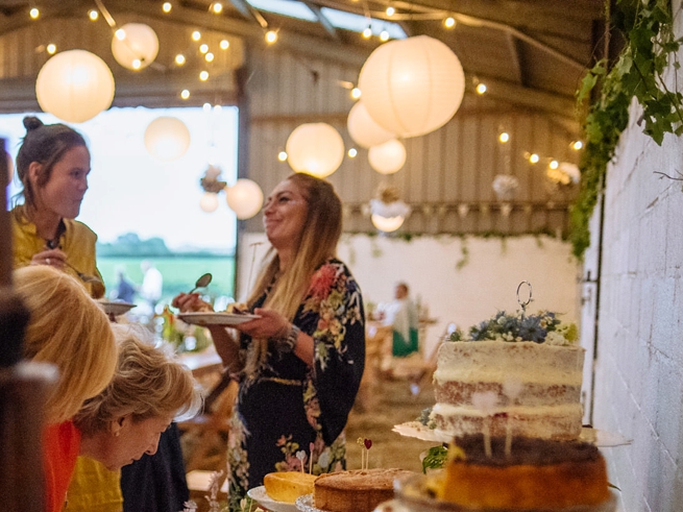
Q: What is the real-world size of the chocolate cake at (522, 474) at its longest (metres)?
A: 0.188 m
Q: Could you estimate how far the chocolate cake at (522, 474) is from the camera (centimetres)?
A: 180.0 cm
